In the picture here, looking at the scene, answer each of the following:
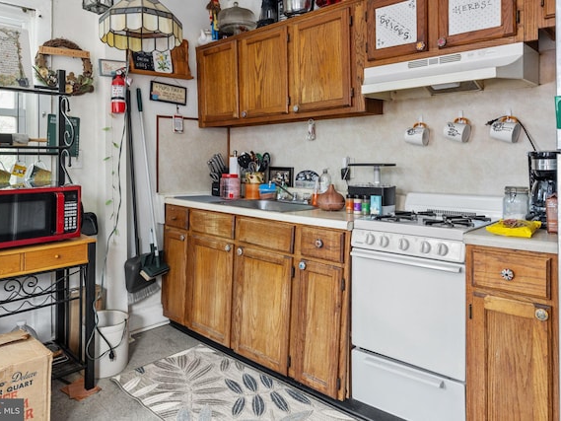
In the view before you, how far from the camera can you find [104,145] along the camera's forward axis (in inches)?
110

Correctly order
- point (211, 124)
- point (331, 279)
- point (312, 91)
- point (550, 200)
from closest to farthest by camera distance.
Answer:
point (550, 200), point (331, 279), point (312, 91), point (211, 124)

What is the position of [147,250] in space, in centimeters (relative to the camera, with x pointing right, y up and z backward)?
(-100, -30, -315)

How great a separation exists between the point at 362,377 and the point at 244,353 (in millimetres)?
789

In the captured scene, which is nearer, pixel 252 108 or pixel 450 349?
pixel 450 349

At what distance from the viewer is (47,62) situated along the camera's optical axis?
102 inches

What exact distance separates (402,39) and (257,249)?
53.1 inches

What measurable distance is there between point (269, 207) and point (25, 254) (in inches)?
58.8

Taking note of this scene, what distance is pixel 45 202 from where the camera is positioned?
205 cm

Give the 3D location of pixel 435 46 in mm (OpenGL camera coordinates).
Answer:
(742, 785, -2046)

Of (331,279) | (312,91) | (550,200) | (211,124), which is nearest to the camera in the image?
(550,200)

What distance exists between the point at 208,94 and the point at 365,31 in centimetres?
141

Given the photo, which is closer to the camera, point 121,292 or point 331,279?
point 331,279

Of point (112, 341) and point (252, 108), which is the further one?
point (252, 108)

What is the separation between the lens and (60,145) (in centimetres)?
233

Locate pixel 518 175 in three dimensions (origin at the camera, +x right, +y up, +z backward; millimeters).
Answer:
(1177, 176, -2125)

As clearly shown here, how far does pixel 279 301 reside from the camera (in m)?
2.33

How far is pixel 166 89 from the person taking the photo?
124 inches

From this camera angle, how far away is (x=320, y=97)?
2.53m

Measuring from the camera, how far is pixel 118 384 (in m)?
2.35

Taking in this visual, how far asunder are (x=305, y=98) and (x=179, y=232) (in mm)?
1253

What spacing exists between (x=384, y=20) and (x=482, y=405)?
1.83 metres

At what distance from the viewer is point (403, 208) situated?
2.49 metres
